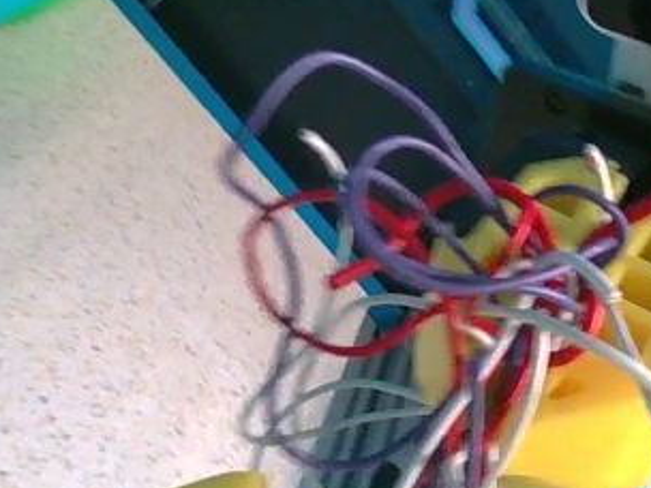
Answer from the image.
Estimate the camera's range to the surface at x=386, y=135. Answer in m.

Around 0.733 metres.

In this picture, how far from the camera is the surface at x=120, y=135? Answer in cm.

About 58.9 centimetres.

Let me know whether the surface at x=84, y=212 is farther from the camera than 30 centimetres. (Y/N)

Y

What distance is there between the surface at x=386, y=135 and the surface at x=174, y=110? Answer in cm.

18.7 centimetres

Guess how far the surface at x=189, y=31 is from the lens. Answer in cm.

Maybe 73.8 centimetres.

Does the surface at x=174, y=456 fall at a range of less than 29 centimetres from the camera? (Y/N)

N

